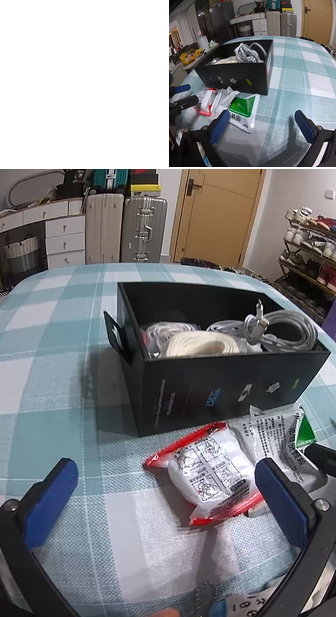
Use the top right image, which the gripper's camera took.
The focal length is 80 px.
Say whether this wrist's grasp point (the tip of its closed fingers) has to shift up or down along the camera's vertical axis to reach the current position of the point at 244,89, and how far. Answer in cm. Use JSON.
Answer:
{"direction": "up", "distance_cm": 3.3}

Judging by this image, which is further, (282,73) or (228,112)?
(282,73)

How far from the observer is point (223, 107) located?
13.0 centimetres

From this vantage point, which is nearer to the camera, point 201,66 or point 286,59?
point 201,66

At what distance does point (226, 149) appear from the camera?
0.305 feet

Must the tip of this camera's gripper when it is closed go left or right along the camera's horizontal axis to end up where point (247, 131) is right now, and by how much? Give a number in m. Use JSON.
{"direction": "left", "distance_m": 0.028}

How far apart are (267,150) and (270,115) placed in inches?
2.39

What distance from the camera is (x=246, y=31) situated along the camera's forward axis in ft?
5.545

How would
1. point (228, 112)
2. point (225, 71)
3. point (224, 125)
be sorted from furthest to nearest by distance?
point (225, 71) > point (228, 112) > point (224, 125)

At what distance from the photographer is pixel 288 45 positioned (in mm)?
315

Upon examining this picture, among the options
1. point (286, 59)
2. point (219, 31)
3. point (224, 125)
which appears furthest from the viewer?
point (219, 31)

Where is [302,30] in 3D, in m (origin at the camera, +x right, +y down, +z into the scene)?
(1.290, -1.501, 1.454)

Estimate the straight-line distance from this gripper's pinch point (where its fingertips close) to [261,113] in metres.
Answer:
0.008

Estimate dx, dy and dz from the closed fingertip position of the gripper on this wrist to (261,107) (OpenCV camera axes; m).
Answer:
(-0.001, -0.001, 0.012)

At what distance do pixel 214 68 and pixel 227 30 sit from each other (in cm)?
228.9

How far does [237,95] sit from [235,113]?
0.048 metres

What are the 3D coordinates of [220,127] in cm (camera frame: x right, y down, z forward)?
(-4.0, 5.2, 7.8)

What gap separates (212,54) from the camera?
207 millimetres

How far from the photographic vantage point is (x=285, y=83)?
0.542ft

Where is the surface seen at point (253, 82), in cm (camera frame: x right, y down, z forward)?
(0.2, -0.1, 13.5)

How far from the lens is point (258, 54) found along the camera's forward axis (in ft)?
0.690

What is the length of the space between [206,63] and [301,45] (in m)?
0.418

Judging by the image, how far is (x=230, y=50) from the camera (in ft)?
0.752

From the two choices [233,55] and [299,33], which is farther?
[299,33]

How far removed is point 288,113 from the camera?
0.120 meters

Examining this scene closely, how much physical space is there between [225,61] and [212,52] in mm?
71

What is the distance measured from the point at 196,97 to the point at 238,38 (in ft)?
1.836
